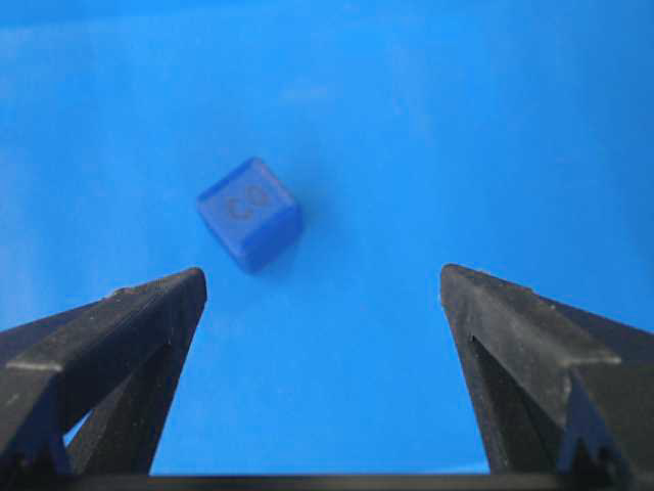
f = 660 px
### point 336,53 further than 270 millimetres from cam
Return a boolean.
True

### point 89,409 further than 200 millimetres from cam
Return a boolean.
False

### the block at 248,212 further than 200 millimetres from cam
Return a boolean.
True

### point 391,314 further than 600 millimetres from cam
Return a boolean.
False

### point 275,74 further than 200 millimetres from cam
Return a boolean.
True

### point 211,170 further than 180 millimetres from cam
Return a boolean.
True

